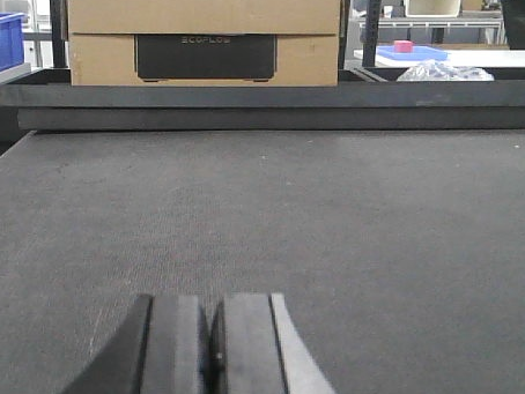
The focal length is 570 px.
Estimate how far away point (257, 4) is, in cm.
93.8
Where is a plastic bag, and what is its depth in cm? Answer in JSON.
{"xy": [429, 71], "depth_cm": 171.1}
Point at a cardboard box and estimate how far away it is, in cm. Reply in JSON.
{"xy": [152, 19], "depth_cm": 94.1}
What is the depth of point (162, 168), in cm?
78.7
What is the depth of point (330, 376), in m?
0.368
